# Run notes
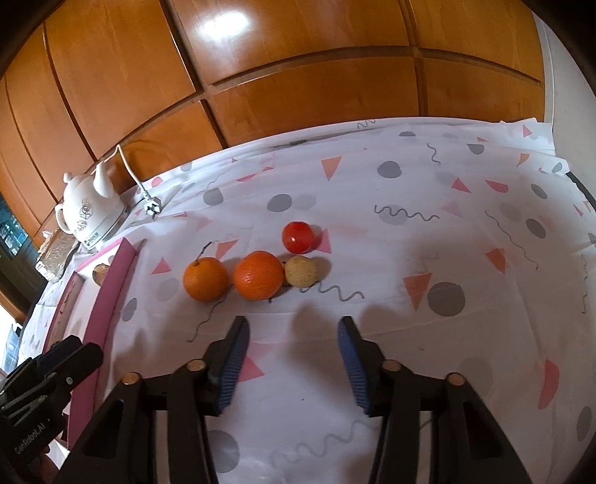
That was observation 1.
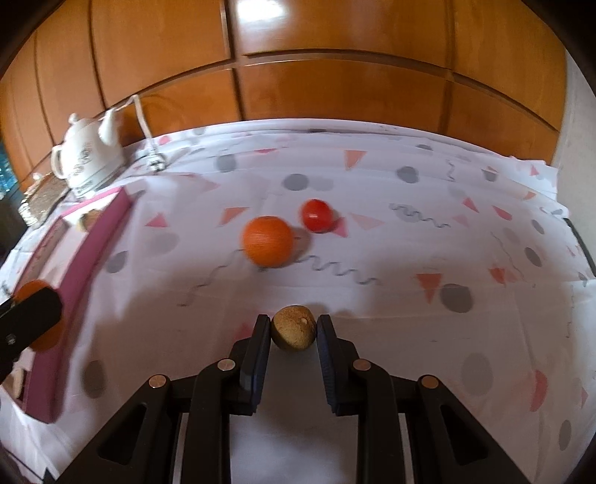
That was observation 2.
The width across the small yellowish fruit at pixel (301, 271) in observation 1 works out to 2.4 cm.
